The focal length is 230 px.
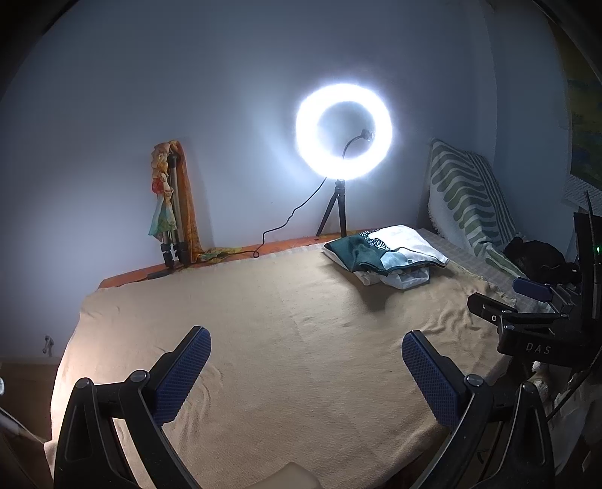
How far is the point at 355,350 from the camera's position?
0.352 meters

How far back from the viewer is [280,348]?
0.355 meters

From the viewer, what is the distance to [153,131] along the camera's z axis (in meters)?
0.435

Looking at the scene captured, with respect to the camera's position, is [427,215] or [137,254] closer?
[137,254]

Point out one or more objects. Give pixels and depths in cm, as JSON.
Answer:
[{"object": "tan blanket", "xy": [286, 330], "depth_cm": 39.2}]

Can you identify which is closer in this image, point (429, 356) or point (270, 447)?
point (429, 356)

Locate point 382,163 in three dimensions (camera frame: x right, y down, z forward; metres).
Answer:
(0.285, -0.353, 0.764)

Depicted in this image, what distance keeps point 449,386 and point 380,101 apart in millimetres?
857

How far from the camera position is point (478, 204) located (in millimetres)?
751

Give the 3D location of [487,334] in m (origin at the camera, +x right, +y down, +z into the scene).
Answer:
(0.376, 0.151, 0.346)

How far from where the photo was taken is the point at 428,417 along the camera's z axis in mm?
227

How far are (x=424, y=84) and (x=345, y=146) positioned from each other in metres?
0.547

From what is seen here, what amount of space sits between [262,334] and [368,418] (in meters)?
0.223

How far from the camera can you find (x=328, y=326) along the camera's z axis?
0.404 metres

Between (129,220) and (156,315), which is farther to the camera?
(129,220)

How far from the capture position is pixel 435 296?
0.467 meters

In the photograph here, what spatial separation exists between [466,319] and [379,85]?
2.499 feet

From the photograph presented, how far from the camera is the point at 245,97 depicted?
0.494 meters
